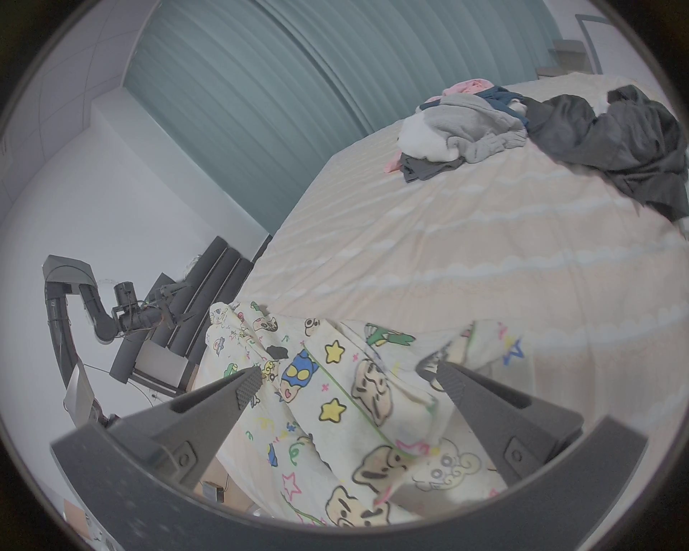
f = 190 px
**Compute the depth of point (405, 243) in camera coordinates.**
roughly 24.8 cm

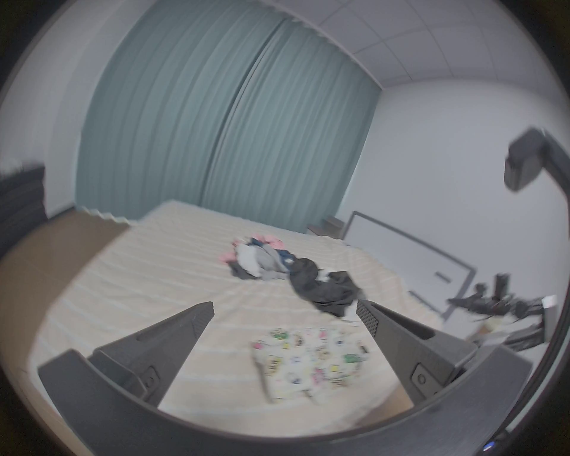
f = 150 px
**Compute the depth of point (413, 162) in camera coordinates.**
roughly 123.8 cm

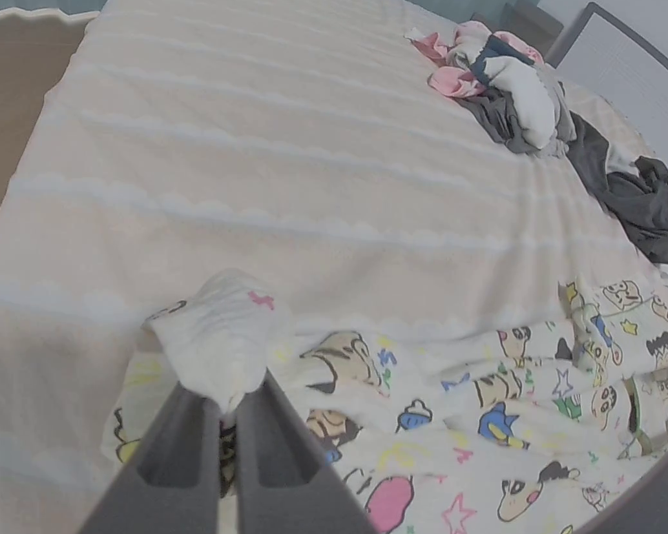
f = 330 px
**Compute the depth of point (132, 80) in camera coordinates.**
roughly 23.0 cm

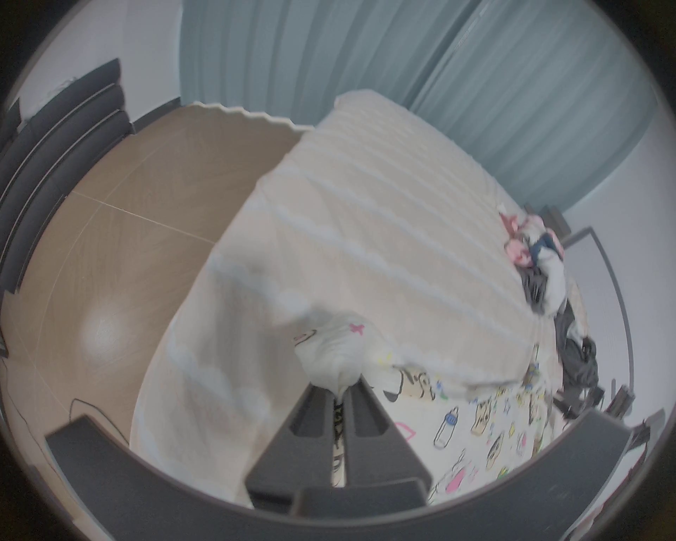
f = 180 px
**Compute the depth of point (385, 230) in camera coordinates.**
roughly 21.5 cm

